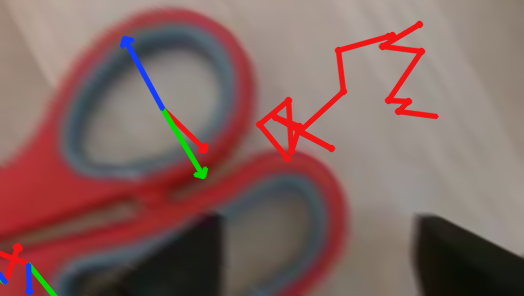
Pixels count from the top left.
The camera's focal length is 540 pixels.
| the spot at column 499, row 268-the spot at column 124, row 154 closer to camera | spot at column 499, row 268 |
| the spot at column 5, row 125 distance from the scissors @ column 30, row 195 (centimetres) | 2.0 |
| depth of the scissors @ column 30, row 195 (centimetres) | 11.8 |
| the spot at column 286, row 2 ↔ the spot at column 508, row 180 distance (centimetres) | 7.0 |
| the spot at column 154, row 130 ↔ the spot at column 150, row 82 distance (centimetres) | 1.2 |
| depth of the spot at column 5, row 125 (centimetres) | 12.7 |
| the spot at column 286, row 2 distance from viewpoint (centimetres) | 13.1 |
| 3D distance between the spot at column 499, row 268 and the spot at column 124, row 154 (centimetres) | 8.5 |
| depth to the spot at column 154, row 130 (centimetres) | 12.8 |
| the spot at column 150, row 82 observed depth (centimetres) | 12.9 |
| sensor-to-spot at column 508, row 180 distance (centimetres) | 13.1 |
